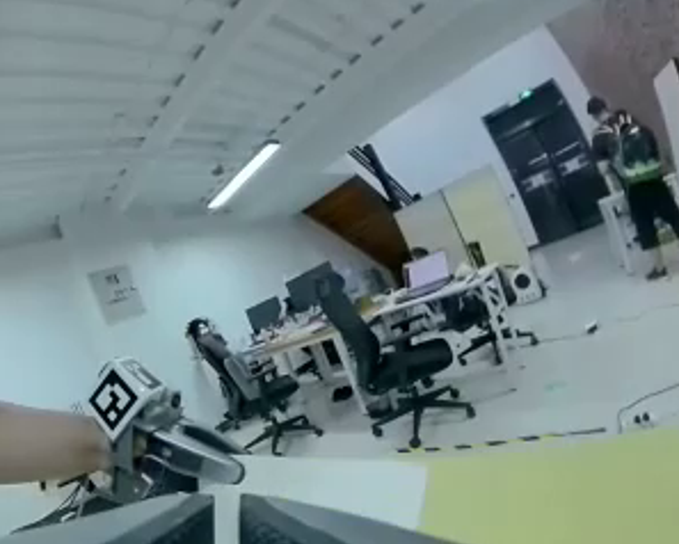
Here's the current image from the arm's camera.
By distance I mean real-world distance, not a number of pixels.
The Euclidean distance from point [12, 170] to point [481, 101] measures 8402 mm.
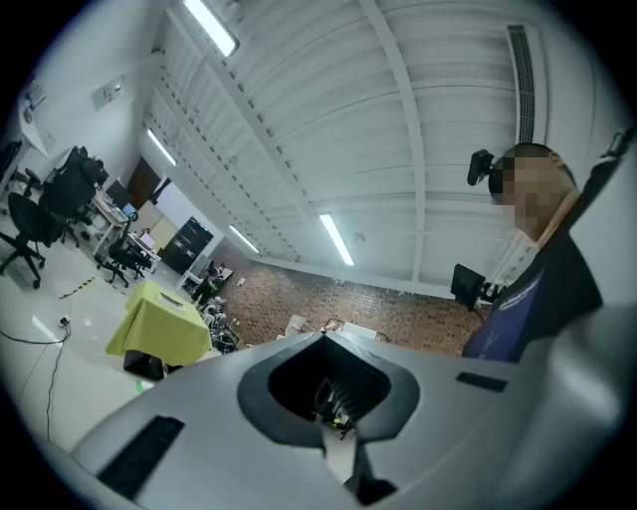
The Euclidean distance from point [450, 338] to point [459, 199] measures 2054 mm.
